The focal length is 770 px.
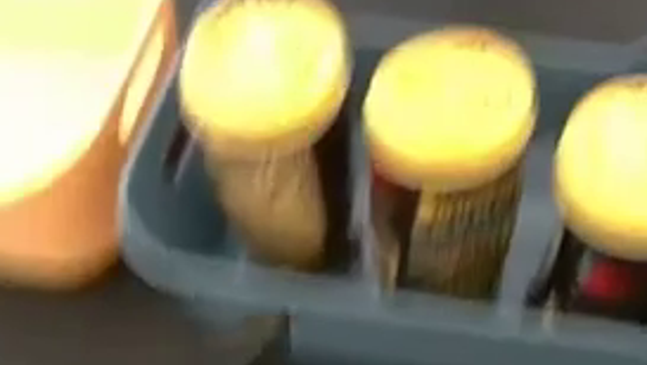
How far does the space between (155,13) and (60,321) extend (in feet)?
0.419

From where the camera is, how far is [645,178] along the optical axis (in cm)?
19.7

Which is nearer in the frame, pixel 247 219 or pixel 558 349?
pixel 558 349

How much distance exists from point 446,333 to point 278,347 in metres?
0.143

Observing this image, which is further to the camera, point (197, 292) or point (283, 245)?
point (283, 245)

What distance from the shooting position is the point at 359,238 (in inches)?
12.25

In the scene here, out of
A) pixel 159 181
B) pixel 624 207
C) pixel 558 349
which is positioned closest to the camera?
pixel 624 207

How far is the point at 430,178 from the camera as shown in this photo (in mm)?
223

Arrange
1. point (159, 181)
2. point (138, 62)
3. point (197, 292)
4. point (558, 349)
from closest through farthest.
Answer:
point (558, 349)
point (197, 292)
point (159, 181)
point (138, 62)

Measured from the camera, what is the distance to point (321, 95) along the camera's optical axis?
0.759ft

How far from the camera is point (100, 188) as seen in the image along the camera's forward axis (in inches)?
11.49

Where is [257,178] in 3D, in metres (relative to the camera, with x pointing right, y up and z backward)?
(-0.020, 0.001, -0.246)

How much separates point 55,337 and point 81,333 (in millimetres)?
10

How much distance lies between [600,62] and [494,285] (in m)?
0.103

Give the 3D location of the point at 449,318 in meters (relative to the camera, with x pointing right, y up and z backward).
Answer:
(0.038, -0.041, -0.229)

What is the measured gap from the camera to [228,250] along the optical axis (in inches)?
12.24

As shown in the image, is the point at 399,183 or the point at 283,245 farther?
the point at 283,245

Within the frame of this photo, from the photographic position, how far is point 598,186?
0.199m

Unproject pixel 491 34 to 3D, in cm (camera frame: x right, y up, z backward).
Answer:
(8.7, 7.6, -39.2)

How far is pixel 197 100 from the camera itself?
9.03 inches

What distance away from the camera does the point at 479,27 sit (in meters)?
0.396

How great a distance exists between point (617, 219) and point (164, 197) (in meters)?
0.152

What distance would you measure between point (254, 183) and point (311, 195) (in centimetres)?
2.2
